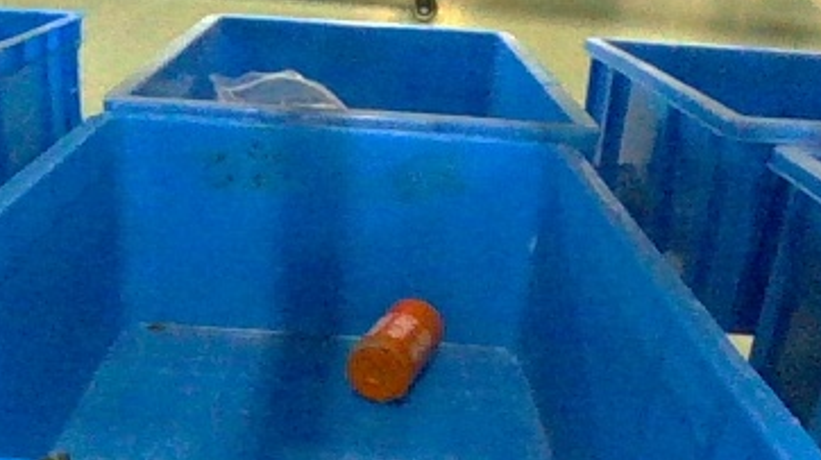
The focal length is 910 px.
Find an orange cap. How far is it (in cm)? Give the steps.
Location: (393, 352)
Endpoints: (369, 332), (423, 369)
Apparent size = sqrt((423 - 369)^2 + (369 - 332)^2) = 65 px
True size ≈ 4.4 cm
Distance = focal length * true size / apparent size = 910 * 4.4 / 65 = 61.6 cm
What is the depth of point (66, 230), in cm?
54.1
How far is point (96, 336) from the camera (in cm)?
61.5
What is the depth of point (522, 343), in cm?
65.0
